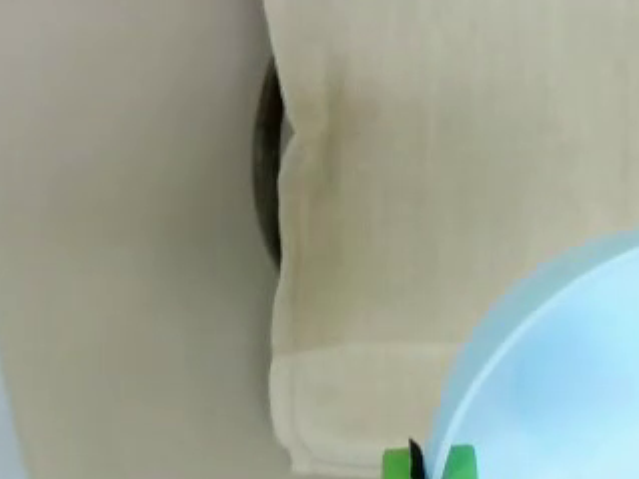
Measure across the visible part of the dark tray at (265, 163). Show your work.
True size ≈ 8.3 cm
Edges: (266, 249), (269, 61)
Apparent size = √((269 − 266)² + (249 − 61)²) = 188 px
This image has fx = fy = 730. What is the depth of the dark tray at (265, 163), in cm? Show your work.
Depth = focal length × true size ÷ apparent size = 730 × 8.3 ÷ 188 = 32.2 cm
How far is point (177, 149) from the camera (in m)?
0.34
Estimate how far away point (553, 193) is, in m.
0.35
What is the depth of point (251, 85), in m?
0.33
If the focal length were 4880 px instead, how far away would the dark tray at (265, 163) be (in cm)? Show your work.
Depth = focal length × true size ÷ apparent size = 4880 × 8.3 ÷ 188 = 215.4 cm
